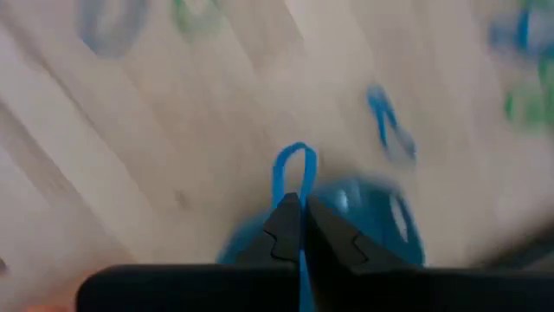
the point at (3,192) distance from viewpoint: 23.6 centimeters.
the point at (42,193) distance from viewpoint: 23.9 centimeters.
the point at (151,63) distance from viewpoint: 22.6 centimeters.
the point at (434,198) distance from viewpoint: 27.2 centimeters.
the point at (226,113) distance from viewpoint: 23.9 centimeters.
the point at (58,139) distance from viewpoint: 23.1 centimeters.
